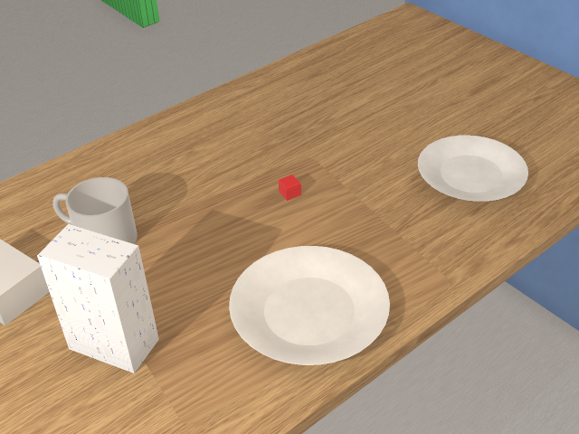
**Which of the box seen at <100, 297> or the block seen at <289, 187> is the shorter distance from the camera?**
the box

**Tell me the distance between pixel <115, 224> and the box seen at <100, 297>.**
22.7 centimeters

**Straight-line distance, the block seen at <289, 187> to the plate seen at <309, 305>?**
23.2 centimeters

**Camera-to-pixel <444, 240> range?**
113.9 centimeters

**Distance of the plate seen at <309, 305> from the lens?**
104.3 centimeters

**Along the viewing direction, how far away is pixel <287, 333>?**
100.7 centimeters

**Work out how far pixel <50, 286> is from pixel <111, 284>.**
10.5 centimeters

